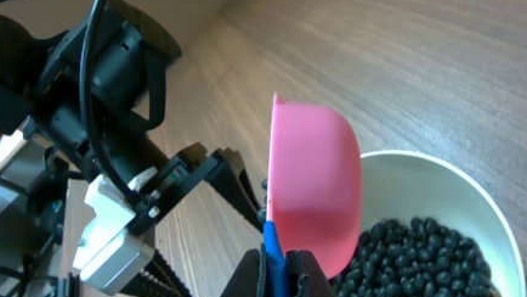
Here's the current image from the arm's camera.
Operator: Seen from the camera, does the bowl near 415,186 appear closer or farther than the pink scoop near 313,190?
Robot: Farther
Operator: Which lateral direction increases the gripper's distance from the bowl near 415,186?
Robot: Left
Operator: In the camera image, which side of the hand is the pink scoop near 313,190 on: right or left?
Robot: Right
